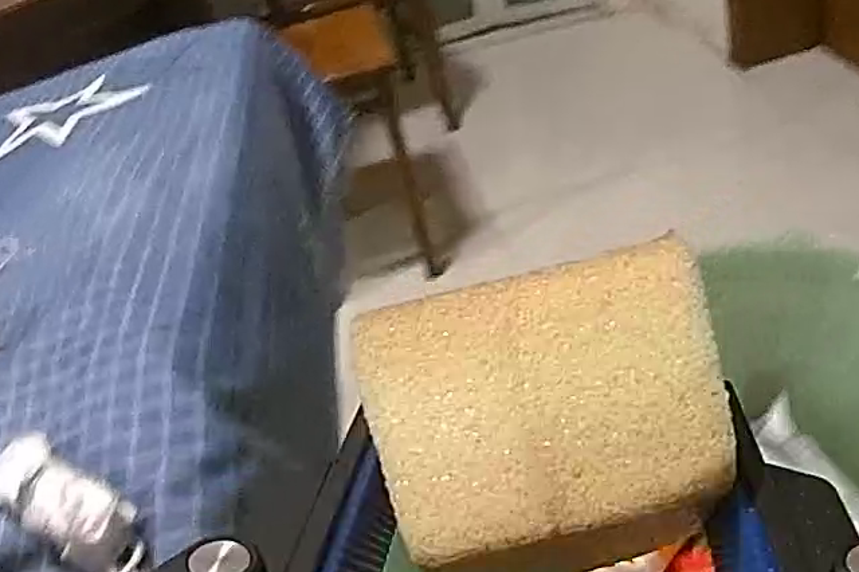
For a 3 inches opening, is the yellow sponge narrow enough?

Yep

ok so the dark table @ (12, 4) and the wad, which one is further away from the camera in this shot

dark table

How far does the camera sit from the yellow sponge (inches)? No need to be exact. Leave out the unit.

4

